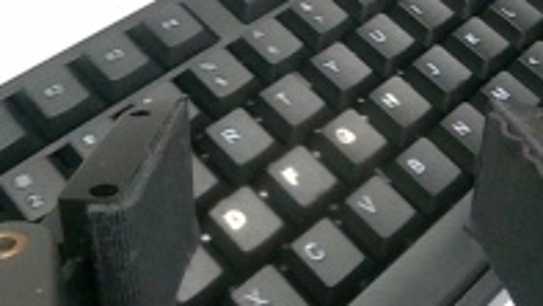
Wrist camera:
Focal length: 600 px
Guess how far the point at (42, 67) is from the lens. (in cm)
approx. 16.5 cm
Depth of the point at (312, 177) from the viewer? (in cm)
approx. 15.1 cm
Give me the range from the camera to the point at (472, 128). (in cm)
approx. 16.3 cm
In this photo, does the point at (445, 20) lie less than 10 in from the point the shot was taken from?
yes
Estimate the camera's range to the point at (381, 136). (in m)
approx. 0.159 m
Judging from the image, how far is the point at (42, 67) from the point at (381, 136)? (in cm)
approx. 9.3 cm
